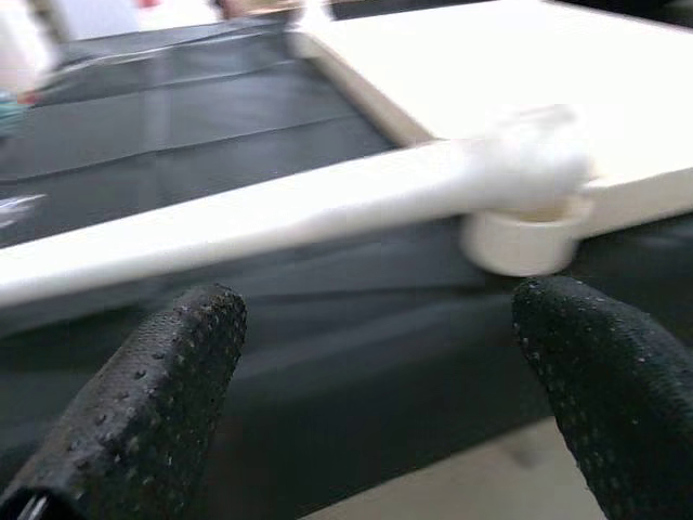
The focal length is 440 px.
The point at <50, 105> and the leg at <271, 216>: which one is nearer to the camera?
The leg at <271, 216> is closer to the camera.
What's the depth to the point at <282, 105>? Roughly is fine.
Depth: 44 centimeters.
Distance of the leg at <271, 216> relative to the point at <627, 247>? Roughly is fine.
That's roughly 20 centimeters.
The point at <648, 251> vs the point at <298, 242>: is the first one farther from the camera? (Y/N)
Y
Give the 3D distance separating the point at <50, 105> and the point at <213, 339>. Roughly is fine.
About 54 centimeters.
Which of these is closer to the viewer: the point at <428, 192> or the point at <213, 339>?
It's the point at <213, 339>.
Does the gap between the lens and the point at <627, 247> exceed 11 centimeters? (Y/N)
Y
